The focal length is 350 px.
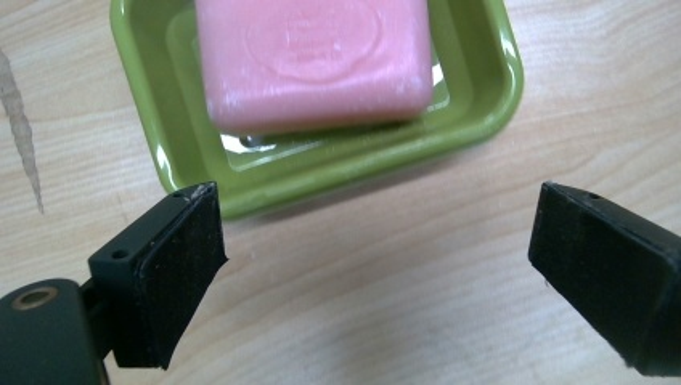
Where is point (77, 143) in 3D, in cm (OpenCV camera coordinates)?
(-11.7, -2.2, 15.3)

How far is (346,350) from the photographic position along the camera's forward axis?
0.15 m

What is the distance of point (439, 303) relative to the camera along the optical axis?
6.02 inches

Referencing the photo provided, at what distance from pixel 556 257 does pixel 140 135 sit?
0.531 feet

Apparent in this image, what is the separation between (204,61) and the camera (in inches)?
4.38

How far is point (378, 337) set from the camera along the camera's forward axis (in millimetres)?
154

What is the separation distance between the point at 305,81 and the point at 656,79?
15.2cm

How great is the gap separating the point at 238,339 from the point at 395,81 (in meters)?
0.13

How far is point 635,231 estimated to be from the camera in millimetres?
65

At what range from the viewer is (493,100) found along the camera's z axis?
122 mm

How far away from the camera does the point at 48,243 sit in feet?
0.51

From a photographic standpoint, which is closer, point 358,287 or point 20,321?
point 20,321

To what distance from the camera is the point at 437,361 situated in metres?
0.15

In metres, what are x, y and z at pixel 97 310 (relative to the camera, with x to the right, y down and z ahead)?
(-0.043, 0.021, 0.060)

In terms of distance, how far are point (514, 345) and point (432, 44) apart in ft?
0.44

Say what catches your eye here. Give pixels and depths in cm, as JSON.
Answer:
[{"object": "green soap dish", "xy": [484, 113], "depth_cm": 12.1}]
